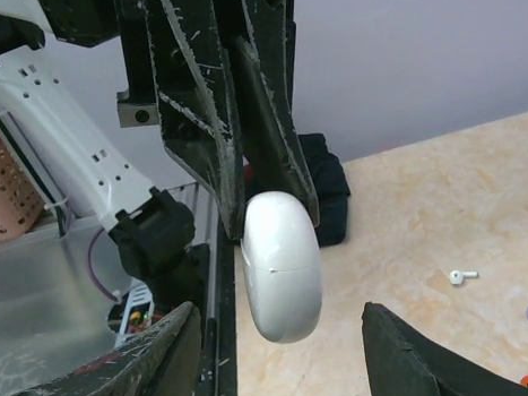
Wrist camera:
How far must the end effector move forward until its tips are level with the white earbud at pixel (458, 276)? The white earbud at pixel (458, 276): 21.4 centimetres.
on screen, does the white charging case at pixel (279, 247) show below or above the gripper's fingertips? In the camera image, the white charging case at pixel (279, 247) is above the gripper's fingertips.
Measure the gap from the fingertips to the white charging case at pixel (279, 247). Estimated at 3.3 centimetres.
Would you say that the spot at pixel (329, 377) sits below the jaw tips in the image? Yes.
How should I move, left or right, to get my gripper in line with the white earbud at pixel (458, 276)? Should be right.
